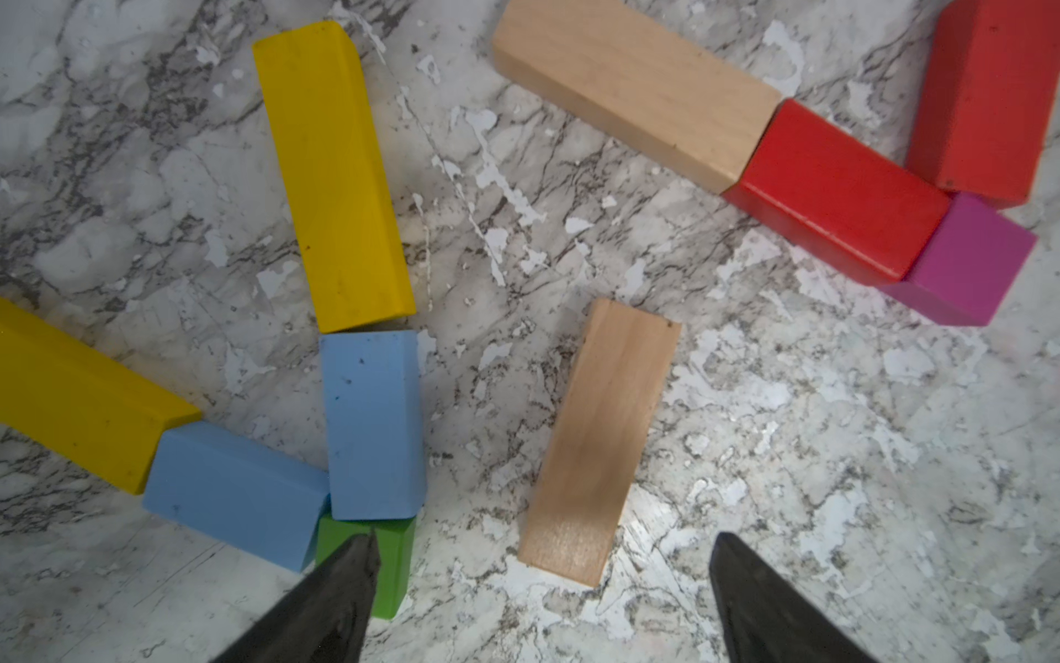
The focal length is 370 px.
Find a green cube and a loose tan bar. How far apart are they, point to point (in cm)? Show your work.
Green cube: pixel (397, 562), depth ~ 12.6 cm
Loose tan bar: pixel (598, 442), depth ~ 12.5 cm
Gap across the image ~ 7.8 cm
Depth gap = 12.6 - 12.5 = 0.1 cm
Total distance = sqrt(gap across the image**2 + depth gap**2) = sqrt(7.8**2 + 0.1**2) = 7.8 cm
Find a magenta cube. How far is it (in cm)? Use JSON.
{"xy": [975, 258], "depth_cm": 11.8}
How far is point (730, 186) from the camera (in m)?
0.124
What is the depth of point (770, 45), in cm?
13.1
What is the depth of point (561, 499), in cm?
12.7
